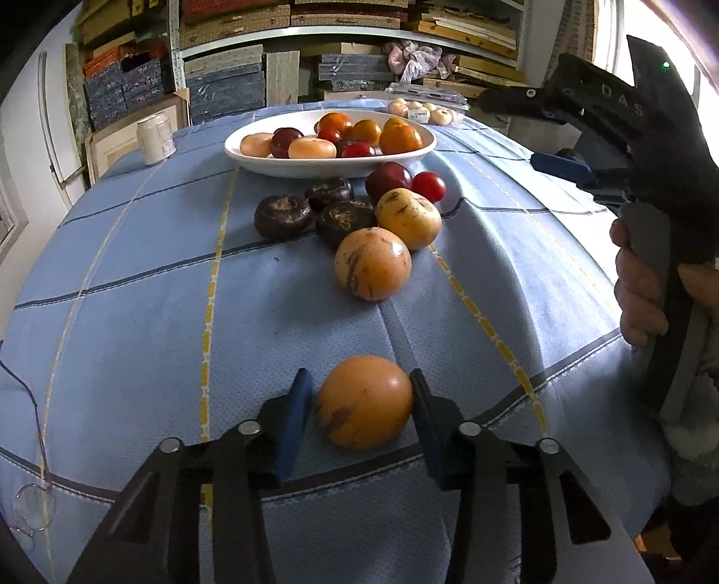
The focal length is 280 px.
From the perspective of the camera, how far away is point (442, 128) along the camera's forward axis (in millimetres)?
459

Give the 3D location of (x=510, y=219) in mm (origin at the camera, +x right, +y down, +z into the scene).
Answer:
(152, -88, 242)

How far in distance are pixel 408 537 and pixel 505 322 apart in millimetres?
135

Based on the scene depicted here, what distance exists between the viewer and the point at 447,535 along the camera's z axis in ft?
0.274

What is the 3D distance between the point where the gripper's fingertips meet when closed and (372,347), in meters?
0.021

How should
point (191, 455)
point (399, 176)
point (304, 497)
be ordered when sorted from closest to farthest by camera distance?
1. point (191, 455)
2. point (304, 497)
3. point (399, 176)

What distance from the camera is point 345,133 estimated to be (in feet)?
0.981

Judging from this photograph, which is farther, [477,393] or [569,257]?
[569,257]

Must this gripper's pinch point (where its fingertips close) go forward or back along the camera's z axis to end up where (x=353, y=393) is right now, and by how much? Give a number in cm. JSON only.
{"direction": "back", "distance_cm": 3.1}

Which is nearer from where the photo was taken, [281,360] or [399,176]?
[281,360]

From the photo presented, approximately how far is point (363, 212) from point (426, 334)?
9.9 centimetres

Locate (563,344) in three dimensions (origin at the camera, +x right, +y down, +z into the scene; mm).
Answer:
(137, 26, 150)

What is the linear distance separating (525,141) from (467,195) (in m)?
1.721

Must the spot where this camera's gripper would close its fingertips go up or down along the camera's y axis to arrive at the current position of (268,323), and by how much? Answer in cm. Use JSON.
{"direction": "up", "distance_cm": 2.5}

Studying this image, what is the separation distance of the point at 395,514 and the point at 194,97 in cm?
161.2

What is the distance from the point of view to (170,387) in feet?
0.398

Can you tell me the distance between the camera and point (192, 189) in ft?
0.855

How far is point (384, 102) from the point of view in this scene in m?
0.576

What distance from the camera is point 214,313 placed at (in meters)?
0.155

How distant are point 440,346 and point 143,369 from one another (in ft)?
0.582

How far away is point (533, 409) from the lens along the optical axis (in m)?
0.121

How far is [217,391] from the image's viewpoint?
0.124 metres

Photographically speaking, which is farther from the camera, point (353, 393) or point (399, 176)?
point (399, 176)

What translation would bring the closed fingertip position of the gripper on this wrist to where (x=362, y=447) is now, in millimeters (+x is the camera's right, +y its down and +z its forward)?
(1, 23, -28)

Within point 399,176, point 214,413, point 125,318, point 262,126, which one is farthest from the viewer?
point 262,126

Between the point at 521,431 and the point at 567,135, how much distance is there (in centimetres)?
173.7

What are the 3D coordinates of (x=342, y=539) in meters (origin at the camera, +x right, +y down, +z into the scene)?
(-0.008, 0.096, 0.084)
